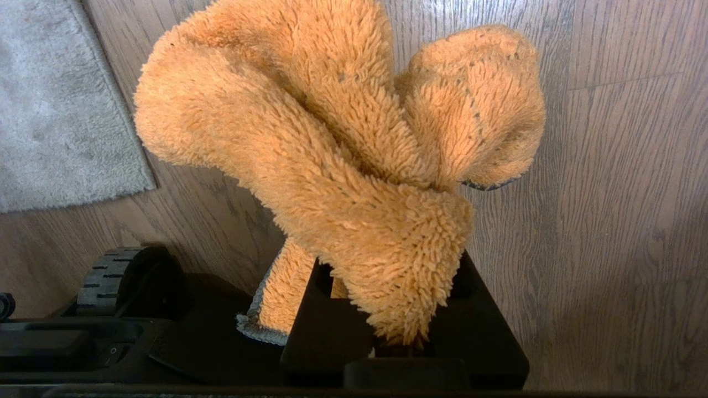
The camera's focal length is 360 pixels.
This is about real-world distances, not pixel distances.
Checking: how far is the point at column 556, row 143 from the point at column 584, row 166? A rough figure will do. Say it as you would aloud.
Two inches.
How far is the point at column 676, row 66 from me, looking through this camera? A rough figure will do. Say it as you would aloud.
Fifteen inches.
I need to know if the point at column 544, row 182 is closer than 7.4 inches to the camera.
No.
